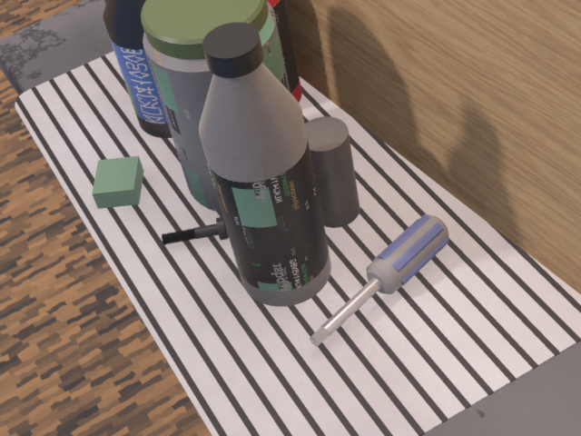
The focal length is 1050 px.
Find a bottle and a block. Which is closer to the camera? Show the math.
Bottle: pixel (262, 172), depth ≈ 56.9 cm
Block: pixel (118, 182), depth ≈ 73.3 cm
Comparison: 56.9 < 73.3
Closer: bottle
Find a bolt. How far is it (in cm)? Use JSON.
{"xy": [197, 232], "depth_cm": 69.5}
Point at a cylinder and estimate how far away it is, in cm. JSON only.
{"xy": [333, 170], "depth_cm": 65.5}
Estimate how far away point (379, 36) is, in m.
0.667
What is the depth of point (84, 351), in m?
1.551
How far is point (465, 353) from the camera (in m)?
0.610
